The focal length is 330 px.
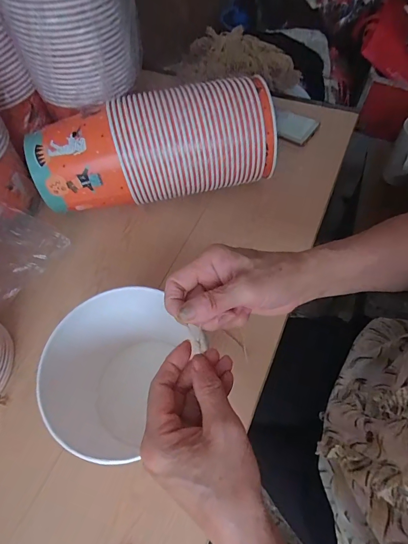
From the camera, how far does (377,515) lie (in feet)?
0.934

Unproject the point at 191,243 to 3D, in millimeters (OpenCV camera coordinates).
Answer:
(-22, -50, 561)

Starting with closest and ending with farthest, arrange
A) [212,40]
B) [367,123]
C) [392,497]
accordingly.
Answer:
[392,497]
[212,40]
[367,123]

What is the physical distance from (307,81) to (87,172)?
768 millimetres

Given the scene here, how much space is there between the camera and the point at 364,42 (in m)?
1.116

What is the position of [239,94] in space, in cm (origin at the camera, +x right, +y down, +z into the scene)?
(5.2, -26.3, 48.3)

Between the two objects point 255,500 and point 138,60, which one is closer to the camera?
point 255,500

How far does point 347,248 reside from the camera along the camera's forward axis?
1.034ft

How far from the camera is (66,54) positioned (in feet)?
1.494

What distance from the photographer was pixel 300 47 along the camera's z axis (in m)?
1.009

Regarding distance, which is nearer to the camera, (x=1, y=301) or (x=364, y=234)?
(x=364, y=234)

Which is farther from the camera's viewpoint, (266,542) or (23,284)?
(23,284)

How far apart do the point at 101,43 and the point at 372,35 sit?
1082mm

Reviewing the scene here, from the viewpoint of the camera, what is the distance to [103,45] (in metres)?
0.461

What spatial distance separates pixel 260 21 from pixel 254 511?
1.510m

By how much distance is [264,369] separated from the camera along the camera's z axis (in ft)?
1.464

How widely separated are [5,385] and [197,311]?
12.79 inches

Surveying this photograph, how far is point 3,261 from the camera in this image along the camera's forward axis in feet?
1.563

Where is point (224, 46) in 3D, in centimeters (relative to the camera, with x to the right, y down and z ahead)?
(4.5, -50.4, 73.0)

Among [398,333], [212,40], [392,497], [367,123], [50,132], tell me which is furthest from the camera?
[367,123]

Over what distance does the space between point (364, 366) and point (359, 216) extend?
71.9 centimetres

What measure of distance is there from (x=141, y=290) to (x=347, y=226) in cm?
110.6

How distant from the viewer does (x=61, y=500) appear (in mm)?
469
